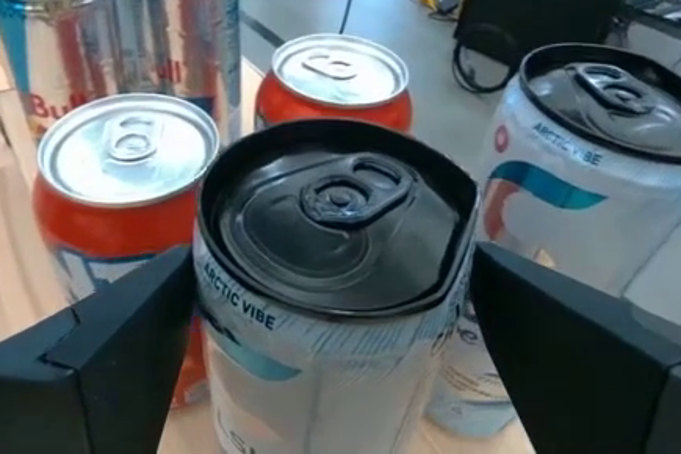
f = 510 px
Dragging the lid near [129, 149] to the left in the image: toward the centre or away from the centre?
Away from the centre
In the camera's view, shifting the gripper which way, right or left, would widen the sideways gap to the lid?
Right
